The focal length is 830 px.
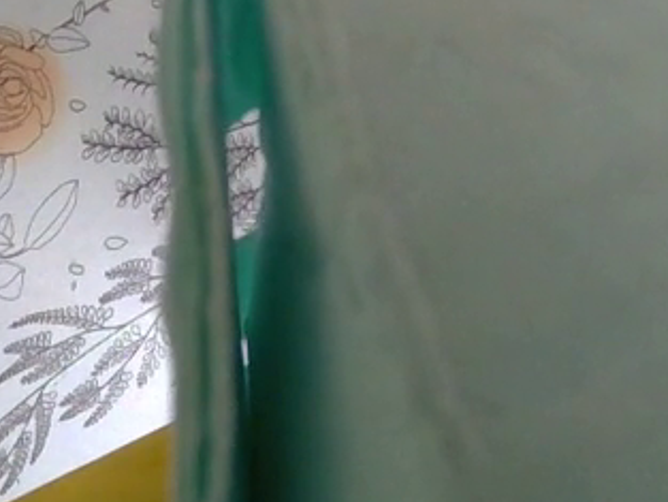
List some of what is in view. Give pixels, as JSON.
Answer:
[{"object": "box", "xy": [590, 242]}]

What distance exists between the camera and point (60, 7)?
19.1 centimetres

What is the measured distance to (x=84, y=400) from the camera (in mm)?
211

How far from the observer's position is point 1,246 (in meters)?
0.186

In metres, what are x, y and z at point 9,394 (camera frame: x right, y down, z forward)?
(-0.076, 0.034, 0.193)

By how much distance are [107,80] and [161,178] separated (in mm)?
31

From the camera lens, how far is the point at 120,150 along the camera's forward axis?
0.690 ft

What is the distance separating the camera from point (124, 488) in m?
0.076

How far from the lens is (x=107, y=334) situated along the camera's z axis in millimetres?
214

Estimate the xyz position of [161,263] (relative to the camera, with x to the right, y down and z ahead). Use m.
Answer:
(-0.047, 0.003, 0.226)

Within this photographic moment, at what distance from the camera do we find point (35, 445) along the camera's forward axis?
0.201 meters

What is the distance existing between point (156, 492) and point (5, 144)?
13.1cm

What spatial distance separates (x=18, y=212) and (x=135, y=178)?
0.036 meters

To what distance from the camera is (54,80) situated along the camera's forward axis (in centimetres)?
19.2
